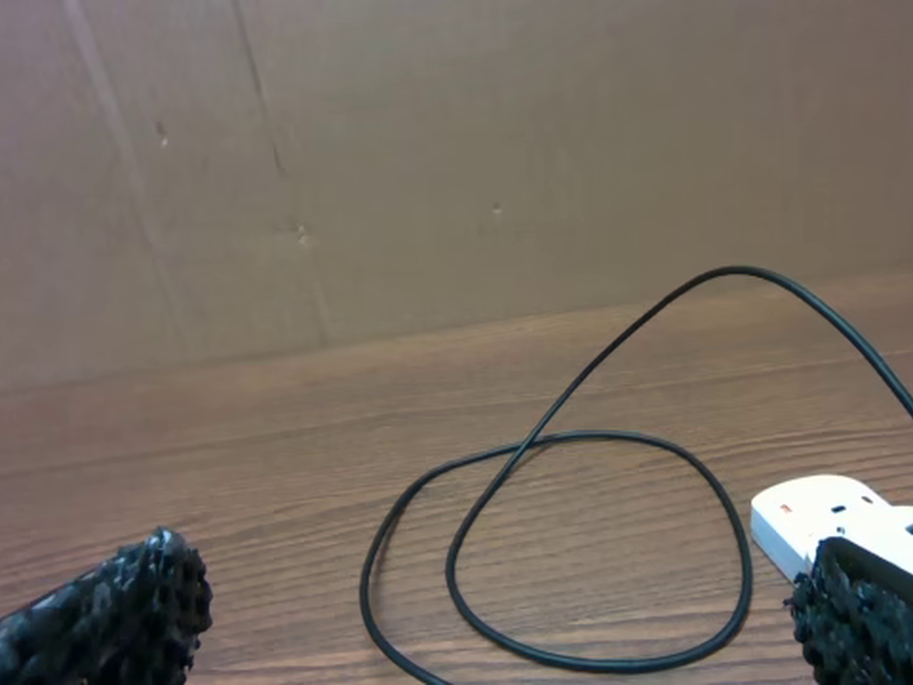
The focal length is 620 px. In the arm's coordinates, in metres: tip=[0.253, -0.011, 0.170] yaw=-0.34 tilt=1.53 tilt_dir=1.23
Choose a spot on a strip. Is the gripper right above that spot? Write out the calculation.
Strip: at (860, 524)
Going straight down, the gripper lands: below the picture
Error right in the picture ≈ 0.139 m
Error up in the picture ≈ 0.139 m
Picture right, in the arm's axes = (cos(yaw), sin(yaw)) = (cos(-0.34), sin(-0.34)) = (0.943, -0.333)
Picture up, in the arm's axes = (-sin(yaw), cos(yaw)) = (0.333, 0.943)
Move = error right × picture right + error up × picture up = 0.139 × (0.943, -0.333) + 0.139 × (0.333, 0.943) = (0.177, 0.085) m
New position = tip + move = (0.253, -0.011) + (0.177, 0.085) = (0.430, 0.074) m
Length of the move = √(0.177² + 0.085²) = 0.196 m
Lined up (within 0.02 m)? 0.196 ≥ 0.02, so no
